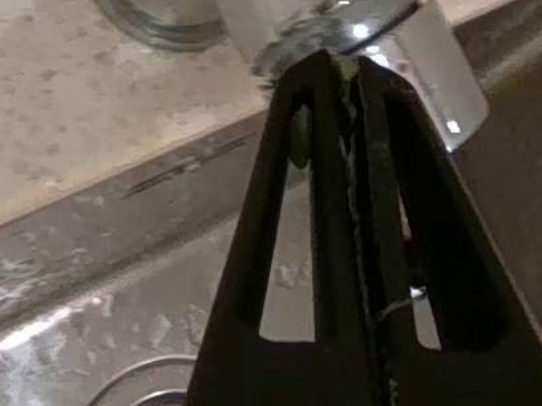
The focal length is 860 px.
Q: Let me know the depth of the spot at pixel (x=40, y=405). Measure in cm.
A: 41.6 centimetres.
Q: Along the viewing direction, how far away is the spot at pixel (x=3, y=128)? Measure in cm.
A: 23.8 centimetres.
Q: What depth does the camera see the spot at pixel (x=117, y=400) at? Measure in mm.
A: 432 millimetres.
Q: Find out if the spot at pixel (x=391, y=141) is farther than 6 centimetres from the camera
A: Yes.
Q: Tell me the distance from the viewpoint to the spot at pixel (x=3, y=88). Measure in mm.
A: 239 millimetres.
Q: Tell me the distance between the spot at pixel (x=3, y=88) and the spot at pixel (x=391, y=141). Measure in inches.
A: 6.2 inches.
